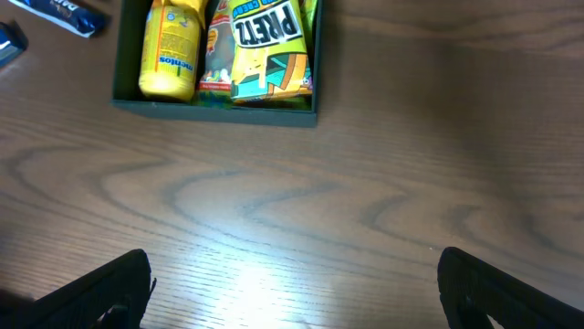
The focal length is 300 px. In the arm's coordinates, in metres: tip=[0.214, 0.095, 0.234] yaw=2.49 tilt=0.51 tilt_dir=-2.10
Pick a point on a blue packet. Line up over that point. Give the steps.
Blue packet: pixel (84, 22)
Spot straight below the gripper: (304, 211)
Gap right in the picture ~ -0.259 m
Gap up in the picture ~ 0.218 m
Picture right, in the arm's axes = (cos(yaw), sin(yaw)) = (cos(2.49), sin(2.49)) = (-0.795, 0.606)
Picture up, in the arm's axes = (-sin(yaw), cos(yaw)) = (-0.606, -0.795)
Move = gap right * picture right + gap up * picture up = -0.259 * (-0.795, 0.606) + 0.218 * (-0.606, -0.795) = (0.074, -0.330) m
Goal = tip + move = (0.214, 0.095) + (0.074, -0.330) = (0.288, -0.235) m
Distance to move = sqrt(0.074**2 + (-0.330)**2) = 0.338 m
Already lined up (within 0.02 m)? 0.338 >= 0.02, so no
